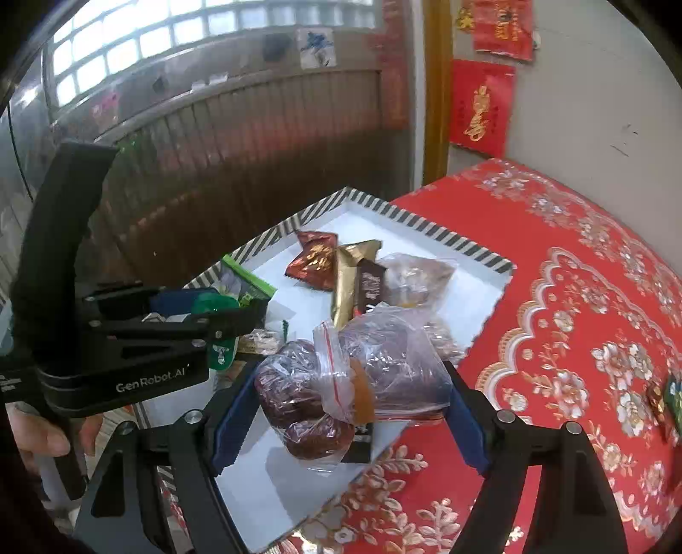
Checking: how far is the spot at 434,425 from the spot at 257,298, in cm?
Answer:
16.5 cm
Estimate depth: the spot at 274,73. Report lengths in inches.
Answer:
12.0 in
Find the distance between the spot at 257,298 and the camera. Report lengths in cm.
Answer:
20.0 cm
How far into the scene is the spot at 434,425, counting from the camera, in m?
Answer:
0.163 m
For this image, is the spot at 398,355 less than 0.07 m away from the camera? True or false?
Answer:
False
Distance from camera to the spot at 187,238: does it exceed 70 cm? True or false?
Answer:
False
